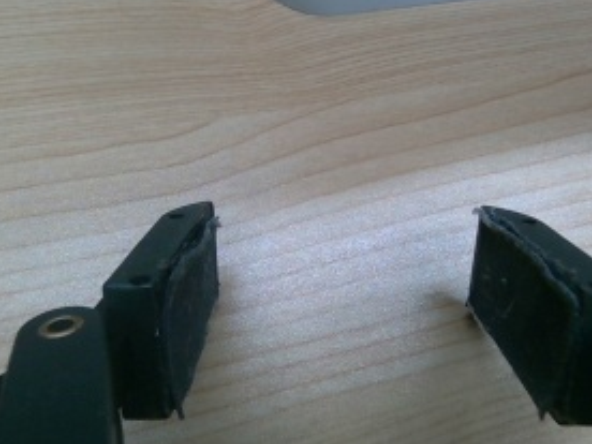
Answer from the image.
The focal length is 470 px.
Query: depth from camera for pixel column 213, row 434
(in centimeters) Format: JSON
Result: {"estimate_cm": 9.5}
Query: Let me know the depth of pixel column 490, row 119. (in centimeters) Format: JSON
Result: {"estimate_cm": 13.9}
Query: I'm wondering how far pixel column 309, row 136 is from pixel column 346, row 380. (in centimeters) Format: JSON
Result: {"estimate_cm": 6.7}
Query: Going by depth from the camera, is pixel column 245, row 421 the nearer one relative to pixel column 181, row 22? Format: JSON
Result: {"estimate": true}
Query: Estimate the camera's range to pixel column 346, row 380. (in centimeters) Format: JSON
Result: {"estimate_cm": 10.1}
